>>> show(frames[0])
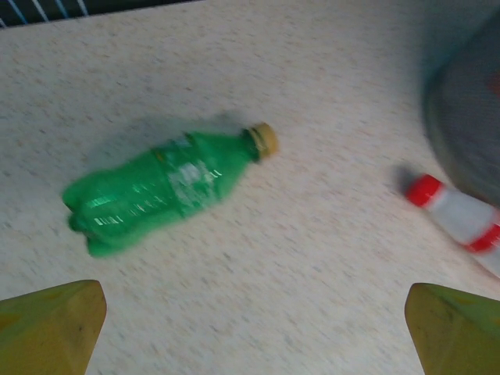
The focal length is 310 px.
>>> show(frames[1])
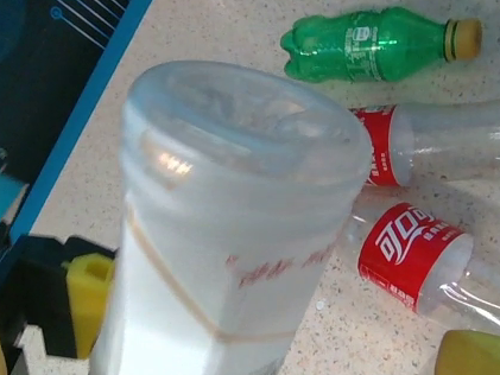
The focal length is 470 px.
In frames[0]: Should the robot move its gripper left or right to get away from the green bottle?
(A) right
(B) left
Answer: (A) right
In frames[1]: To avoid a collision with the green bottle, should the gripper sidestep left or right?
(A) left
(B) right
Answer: (A) left
